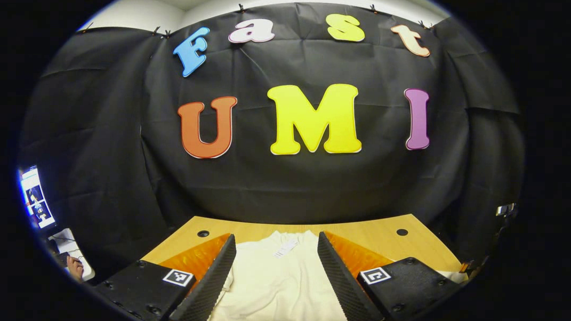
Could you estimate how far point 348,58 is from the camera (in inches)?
22.83

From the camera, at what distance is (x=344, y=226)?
2.102ft

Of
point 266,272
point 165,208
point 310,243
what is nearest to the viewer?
point 266,272

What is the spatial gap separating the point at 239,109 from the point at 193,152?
1.013 feet

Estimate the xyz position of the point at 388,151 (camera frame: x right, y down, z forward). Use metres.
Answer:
(0.411, -0.045, 0.593)

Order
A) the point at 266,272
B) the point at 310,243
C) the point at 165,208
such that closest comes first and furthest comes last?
the point at 266,272 < the point at 310,243 < the point at 165,208

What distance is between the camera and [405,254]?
382 mm

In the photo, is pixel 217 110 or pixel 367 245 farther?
pixel 217 110

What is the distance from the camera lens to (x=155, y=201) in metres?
0.730

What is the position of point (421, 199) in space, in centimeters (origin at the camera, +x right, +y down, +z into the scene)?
(65.0, 20.0, 60.0)

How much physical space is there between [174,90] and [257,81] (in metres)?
0.472

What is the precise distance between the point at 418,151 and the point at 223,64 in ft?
3.238

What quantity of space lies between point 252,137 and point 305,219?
1.481 ft

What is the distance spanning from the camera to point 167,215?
77.7 centimetres

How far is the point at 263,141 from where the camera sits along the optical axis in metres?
0.658

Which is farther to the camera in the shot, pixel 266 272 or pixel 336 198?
pixel 336 198

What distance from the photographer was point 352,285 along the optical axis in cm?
6.1

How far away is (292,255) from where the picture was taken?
0.485 m

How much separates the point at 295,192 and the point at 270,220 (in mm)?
194

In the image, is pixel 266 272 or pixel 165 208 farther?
pixel 165 208

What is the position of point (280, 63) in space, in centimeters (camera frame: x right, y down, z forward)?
(-1.8, -46.7, 61.2)

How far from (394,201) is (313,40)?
0.897 metres

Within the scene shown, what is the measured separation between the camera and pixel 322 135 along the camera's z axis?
2.045ft
